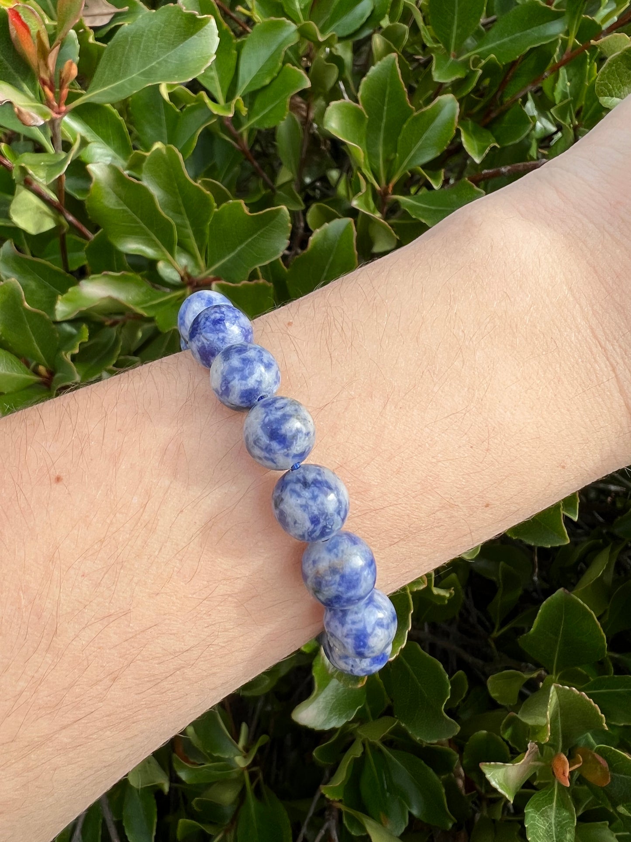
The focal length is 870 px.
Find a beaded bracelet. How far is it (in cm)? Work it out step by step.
Location: (298, 485)
Endpoints: (205, 289), (379, 667)
Apparent size = sqrt((379 - 205)**2 + (667 - 289)**2) = 416 px
Actual size ~ 6.1 cm
Depth = focal length * actual size / apparent size = 870 * 6.1 / 416 = 12.8 cm
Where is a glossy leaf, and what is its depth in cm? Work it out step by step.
Location: (154, 54)
Endpoints: (75, 101), (215, 23)
Apparent size = sqrt((215 - 75)**2 + (101 - 23)**2) = 160 px
Actual size ~ 2.8 cm
Depth = focal length * actual size / apparent size = 870 * 2.8 / 160 = 15.2 cm
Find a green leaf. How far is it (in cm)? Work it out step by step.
Location: (383, 115)
Endpoints: (381, 184), (386, 56)
Apparent size = sqrt((386 - 381)**2 + (184 - 56)**2) = 128 px
Actual size ~ 2.5 cm
Depth = focal length * actual size / apparent size = 870 * 2.5 / 128 = 17.0 cm
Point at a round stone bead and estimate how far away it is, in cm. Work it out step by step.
Location: (339, 570)
Endpoints: (302, 576), (374, 563)
Apparent size = sqrt((374 - 302)**2 + (576 - 563)**2) = 73 px
Actual size ~ 1.1 cm
Depth = focal length * actual size / apparent size = 870 * 1.1 / 73 = 13.1 cm
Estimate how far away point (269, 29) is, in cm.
16.1
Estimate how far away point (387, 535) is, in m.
0.135
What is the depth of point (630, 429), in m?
0.144
